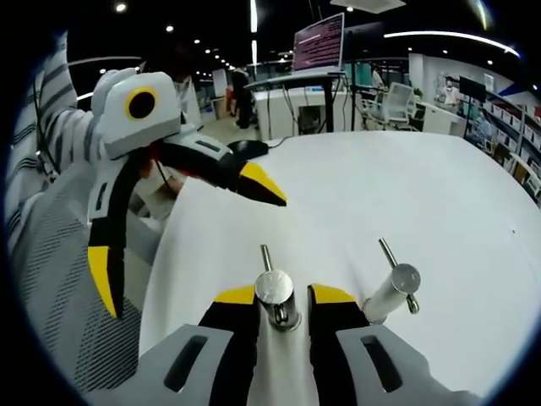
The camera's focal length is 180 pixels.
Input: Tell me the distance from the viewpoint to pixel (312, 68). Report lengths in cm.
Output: 51.3 cm.
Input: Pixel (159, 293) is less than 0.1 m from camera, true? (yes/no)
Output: No.
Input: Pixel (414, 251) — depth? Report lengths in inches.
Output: 5.8 in.
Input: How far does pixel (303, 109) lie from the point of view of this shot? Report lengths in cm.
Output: 196.3 cm.
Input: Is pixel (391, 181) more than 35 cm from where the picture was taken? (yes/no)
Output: No.
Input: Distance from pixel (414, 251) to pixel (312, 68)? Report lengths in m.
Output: 0.673 m.
